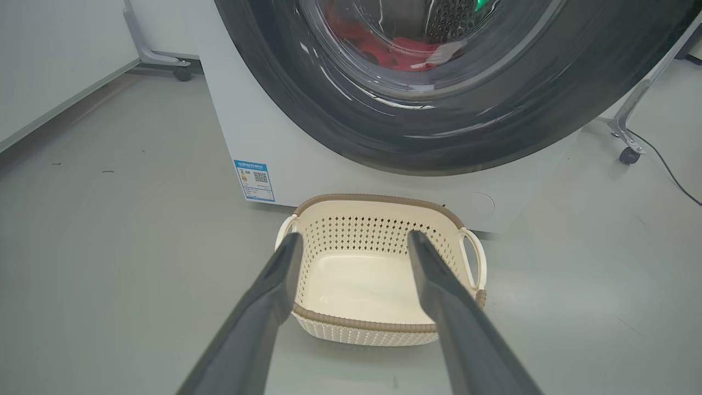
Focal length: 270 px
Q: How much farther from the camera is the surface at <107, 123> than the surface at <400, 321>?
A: ~0.339 m
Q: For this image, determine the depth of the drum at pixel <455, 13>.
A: ~0.322 m
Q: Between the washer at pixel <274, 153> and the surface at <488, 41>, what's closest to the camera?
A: the surface at <488, 41>
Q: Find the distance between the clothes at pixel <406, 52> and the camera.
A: ~0.346 m
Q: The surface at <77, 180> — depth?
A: ~0.628 m
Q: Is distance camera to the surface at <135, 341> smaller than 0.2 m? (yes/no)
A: no
